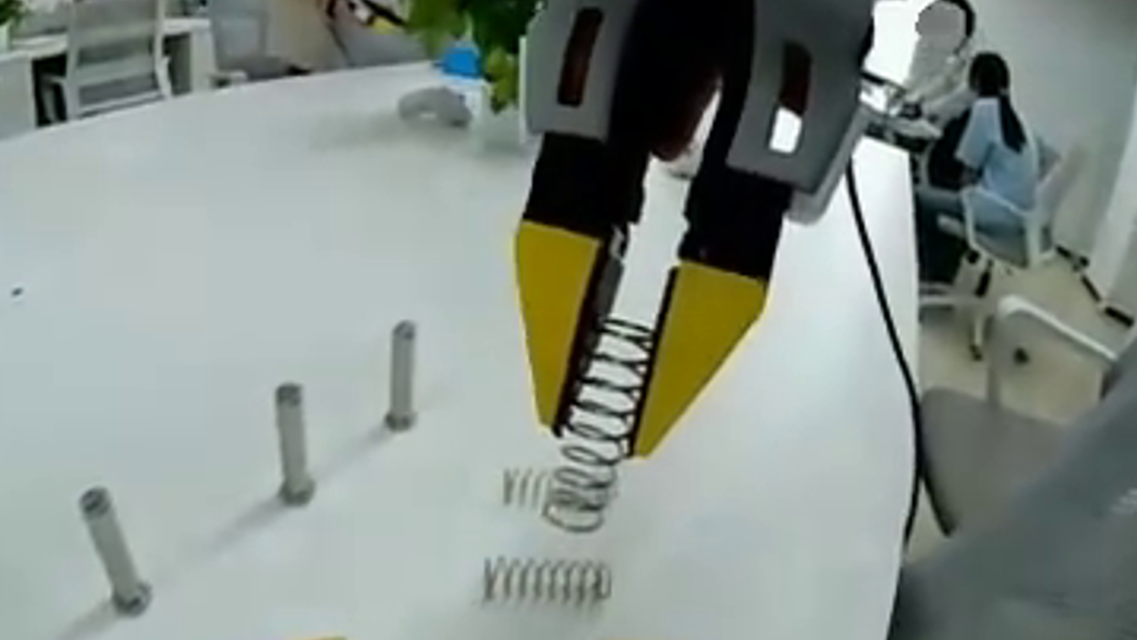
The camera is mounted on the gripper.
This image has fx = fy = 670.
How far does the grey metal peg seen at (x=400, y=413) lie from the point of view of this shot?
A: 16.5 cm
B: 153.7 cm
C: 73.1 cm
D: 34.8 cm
D: 34.8 cm

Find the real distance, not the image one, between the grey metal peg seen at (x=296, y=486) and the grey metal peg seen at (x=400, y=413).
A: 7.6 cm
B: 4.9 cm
A: 7.6 cm

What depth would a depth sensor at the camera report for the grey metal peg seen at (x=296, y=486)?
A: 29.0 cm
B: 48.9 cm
A: 29.0 cm

